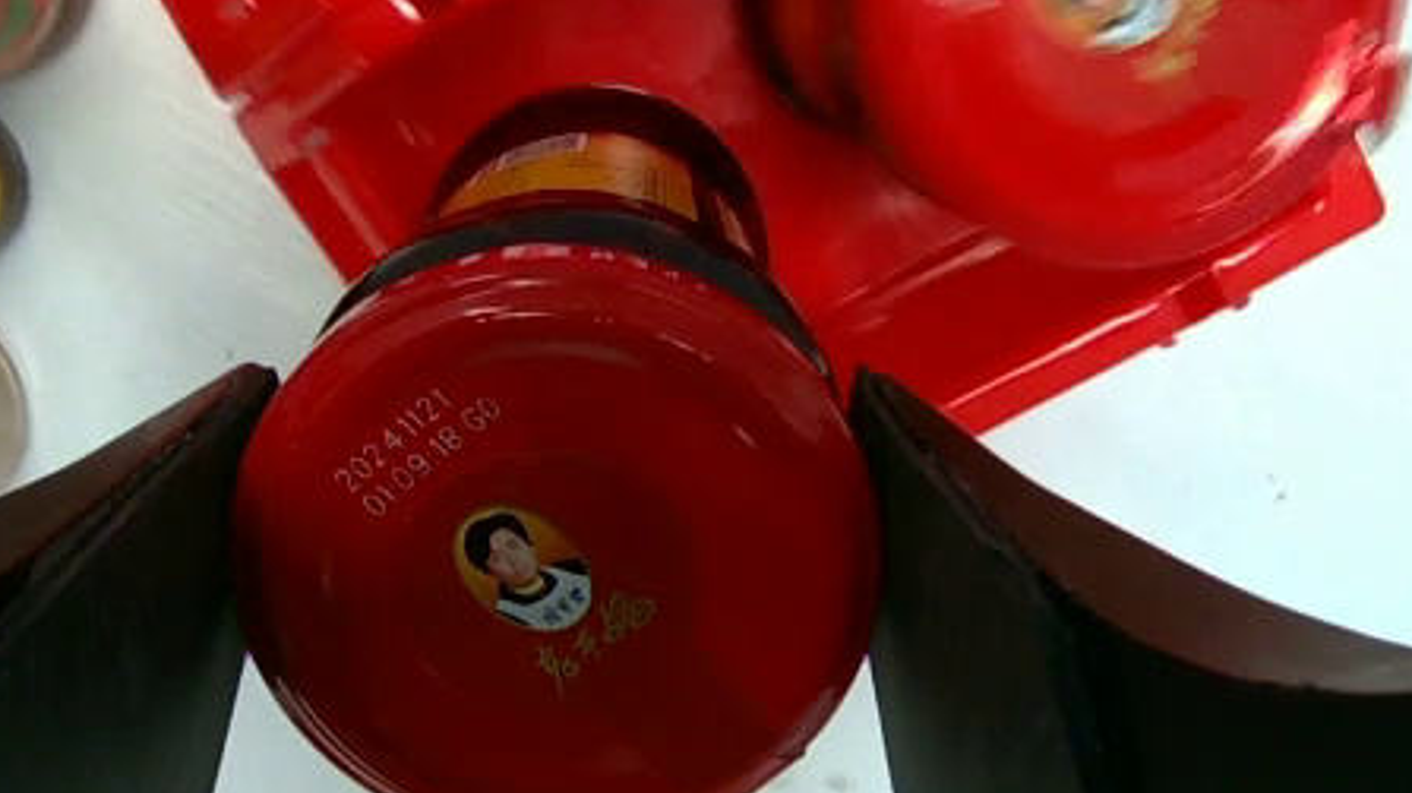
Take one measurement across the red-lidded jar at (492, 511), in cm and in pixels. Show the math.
True size ≈ 6.1 cm
Edge pixels: (244, 616), (827, 372)
Size in the image = √((827 - 244)² + (616 - 372)²) = 632 px
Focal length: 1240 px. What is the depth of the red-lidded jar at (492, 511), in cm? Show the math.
Distance = focal length · true size / size in the image = 1240 · 6.1 / 632 = 12.0 cm
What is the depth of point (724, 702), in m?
0.119
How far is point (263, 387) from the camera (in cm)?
14.0
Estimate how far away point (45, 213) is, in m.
0.294
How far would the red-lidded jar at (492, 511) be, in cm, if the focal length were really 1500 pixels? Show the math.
Distance = focal length · true size / size in the image = 1500 · 6.1 / 632 = 14.5 cm
